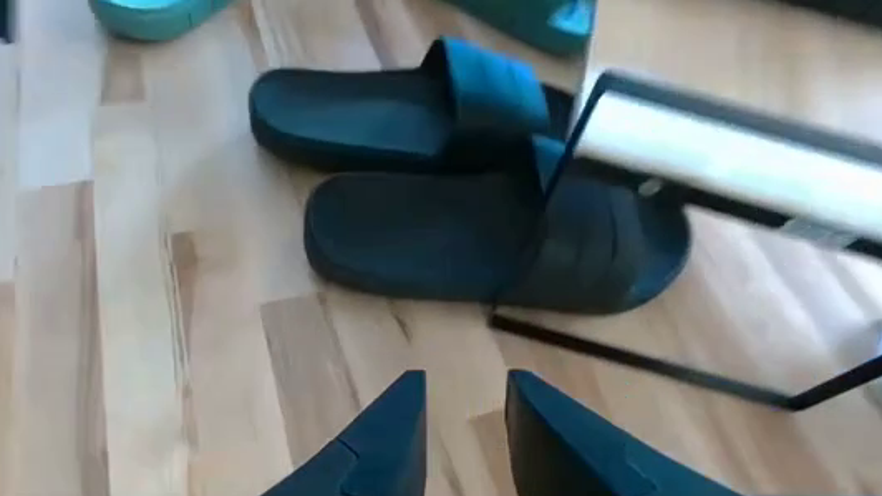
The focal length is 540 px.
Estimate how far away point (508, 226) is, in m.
0.35
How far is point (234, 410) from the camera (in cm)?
29.4
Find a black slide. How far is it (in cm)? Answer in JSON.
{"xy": [448, 238], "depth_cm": 34.0}
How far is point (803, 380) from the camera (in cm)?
34.9
